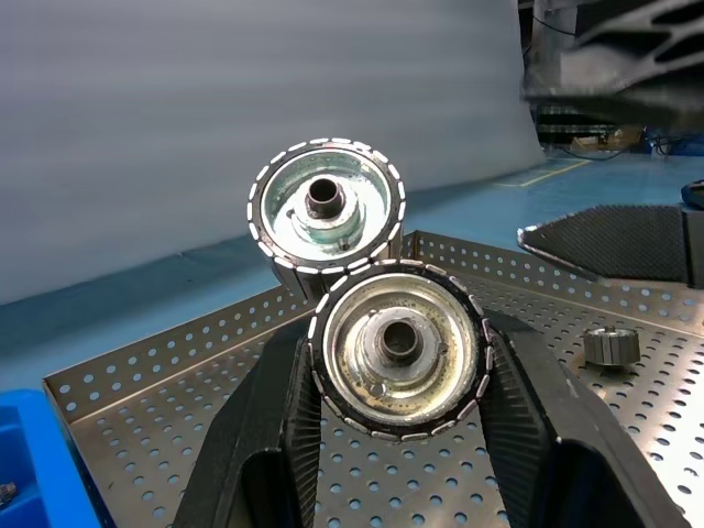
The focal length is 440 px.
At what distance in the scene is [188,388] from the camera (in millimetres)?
319

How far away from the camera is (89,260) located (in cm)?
53.0

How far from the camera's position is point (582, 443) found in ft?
0.19

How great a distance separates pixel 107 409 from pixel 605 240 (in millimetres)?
322

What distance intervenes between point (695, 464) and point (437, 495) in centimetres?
14.2

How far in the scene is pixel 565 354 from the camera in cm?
33.3

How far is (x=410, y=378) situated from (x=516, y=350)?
0.02 meters

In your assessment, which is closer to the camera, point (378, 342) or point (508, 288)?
point (378, 342)

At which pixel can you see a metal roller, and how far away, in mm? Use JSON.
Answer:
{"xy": [398, 348], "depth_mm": 82}

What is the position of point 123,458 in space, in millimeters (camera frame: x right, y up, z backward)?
(-136, -113, -255)

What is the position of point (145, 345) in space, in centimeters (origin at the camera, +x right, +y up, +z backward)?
(-15.6, -5.8, -32.4)

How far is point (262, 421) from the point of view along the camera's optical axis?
65 millimetres

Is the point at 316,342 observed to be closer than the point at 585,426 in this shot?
No

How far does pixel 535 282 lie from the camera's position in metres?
0.43

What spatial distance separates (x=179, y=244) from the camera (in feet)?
1.95

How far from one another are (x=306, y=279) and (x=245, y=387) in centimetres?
2.9

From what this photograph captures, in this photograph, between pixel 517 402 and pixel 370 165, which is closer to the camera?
pixel 517 402

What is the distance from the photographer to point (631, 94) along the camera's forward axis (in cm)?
8.8
